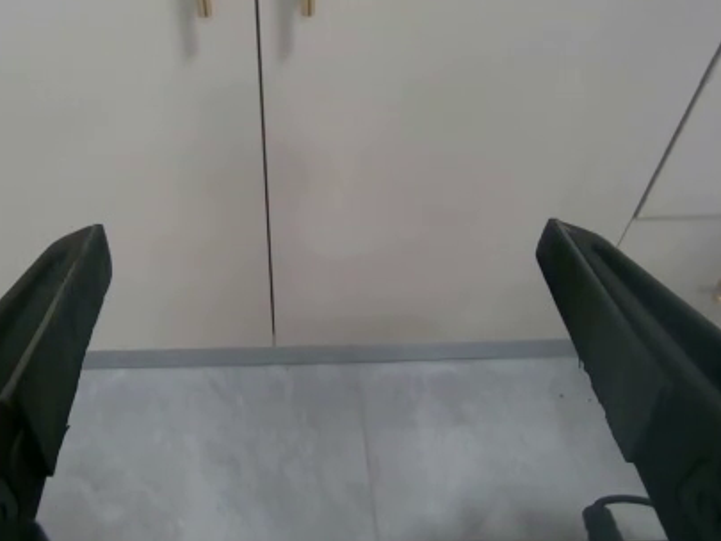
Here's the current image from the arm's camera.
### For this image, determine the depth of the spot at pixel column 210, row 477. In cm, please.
73

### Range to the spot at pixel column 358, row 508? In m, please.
0.73

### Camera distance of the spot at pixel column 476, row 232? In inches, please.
26

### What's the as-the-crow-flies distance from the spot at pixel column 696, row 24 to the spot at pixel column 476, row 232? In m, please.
0.26

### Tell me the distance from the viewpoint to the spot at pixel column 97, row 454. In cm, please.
73

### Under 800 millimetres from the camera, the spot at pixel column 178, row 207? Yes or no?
yes

